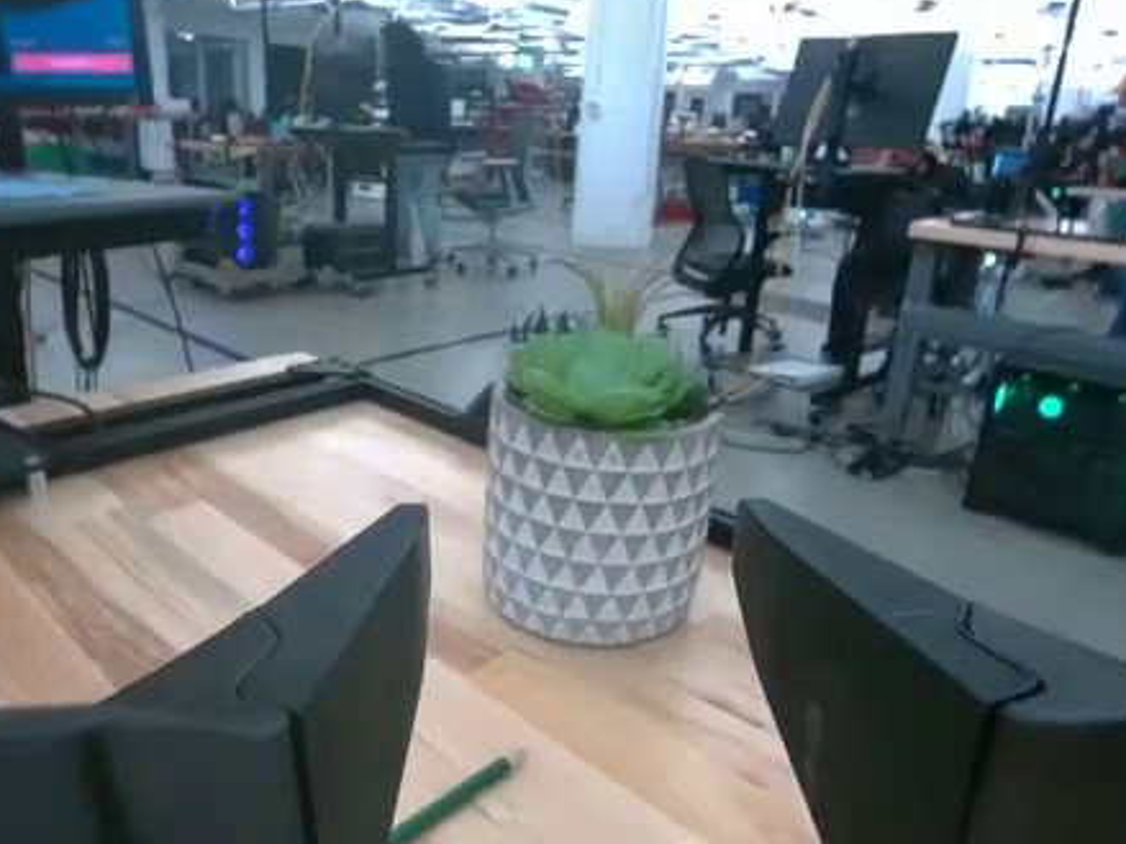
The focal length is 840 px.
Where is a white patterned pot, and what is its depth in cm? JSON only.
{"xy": [596, 496], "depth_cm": 43.2}
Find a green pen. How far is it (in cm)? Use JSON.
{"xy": [460, 796], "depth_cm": 35.5}
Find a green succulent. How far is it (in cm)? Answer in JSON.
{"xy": [596, 378], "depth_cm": 43.7}
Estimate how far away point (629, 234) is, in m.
5.98
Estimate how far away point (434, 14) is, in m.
5.46
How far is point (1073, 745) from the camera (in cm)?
5.2
